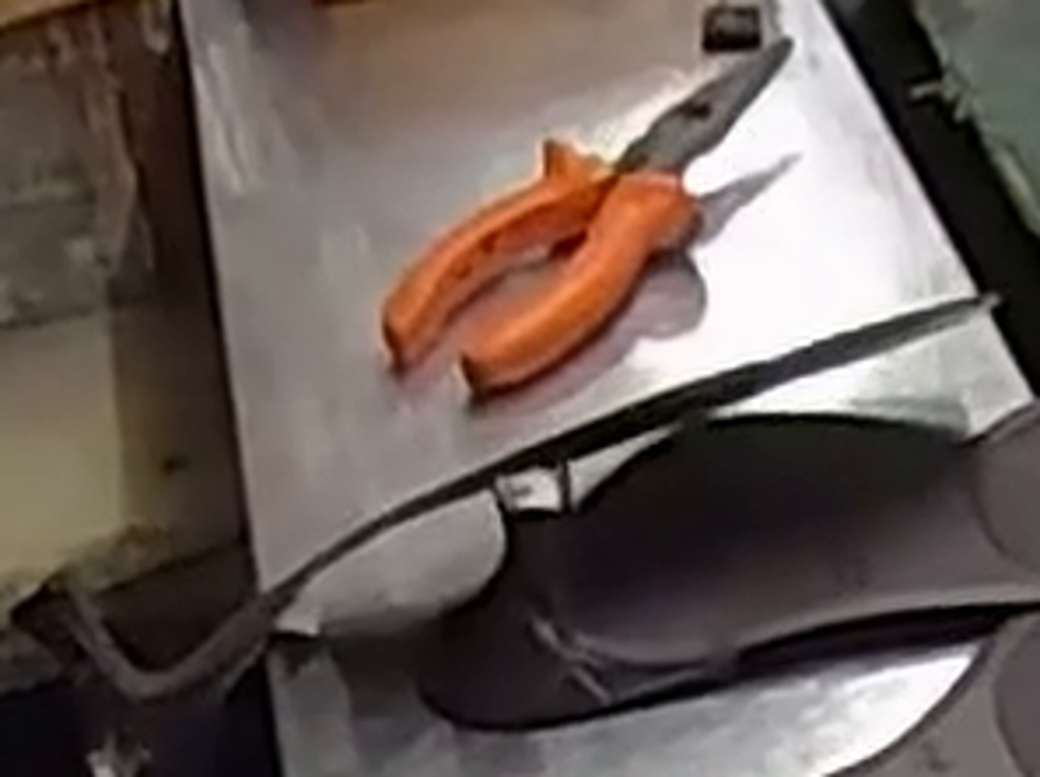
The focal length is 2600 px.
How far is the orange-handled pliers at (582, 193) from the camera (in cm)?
71.1
